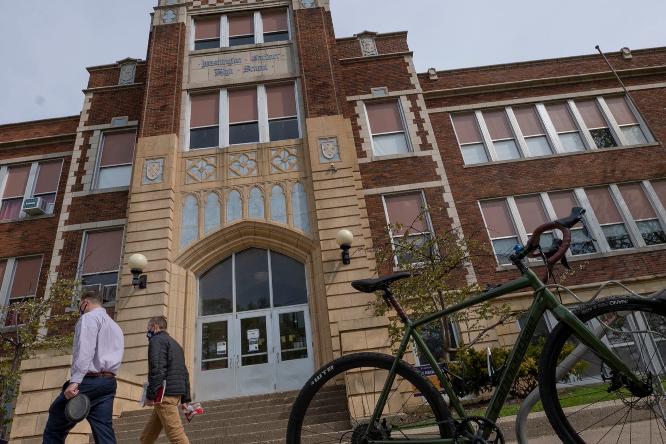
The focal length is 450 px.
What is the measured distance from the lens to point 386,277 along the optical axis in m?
2.41

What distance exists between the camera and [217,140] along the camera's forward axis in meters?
13.6

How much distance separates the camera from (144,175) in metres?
12.5

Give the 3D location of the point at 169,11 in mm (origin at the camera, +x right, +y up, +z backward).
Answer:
(-5600, 7199, -15918)

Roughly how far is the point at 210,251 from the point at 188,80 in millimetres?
6069

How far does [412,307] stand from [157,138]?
872 cm

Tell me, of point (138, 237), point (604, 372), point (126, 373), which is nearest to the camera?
point (604, 372)

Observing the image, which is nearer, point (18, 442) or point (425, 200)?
point (18, 442)

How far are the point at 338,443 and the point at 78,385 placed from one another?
2.75 meters

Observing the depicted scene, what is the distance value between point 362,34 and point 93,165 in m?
10.6

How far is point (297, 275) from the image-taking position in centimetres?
1194

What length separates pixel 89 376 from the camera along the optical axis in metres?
4.29

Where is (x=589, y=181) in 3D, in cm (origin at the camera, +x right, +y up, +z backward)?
(811, 126, -1447)

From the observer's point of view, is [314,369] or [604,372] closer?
[604,372]

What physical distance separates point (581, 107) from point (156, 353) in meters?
16.4

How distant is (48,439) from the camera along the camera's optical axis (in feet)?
13.2

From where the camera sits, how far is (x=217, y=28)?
631 inches

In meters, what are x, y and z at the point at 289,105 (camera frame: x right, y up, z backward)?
(-1.35, 3.56, -14.15)

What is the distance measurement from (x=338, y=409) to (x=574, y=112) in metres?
13.5

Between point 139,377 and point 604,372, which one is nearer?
point 604,372

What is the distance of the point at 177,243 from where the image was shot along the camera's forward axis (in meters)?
11.8

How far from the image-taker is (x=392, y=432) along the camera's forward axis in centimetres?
284

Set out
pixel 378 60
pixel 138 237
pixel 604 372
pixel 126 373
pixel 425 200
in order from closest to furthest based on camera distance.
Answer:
pixel 604 372 → pixel 126 373 → pixel 138 237 → pixel 425 200 → pixel 378 60
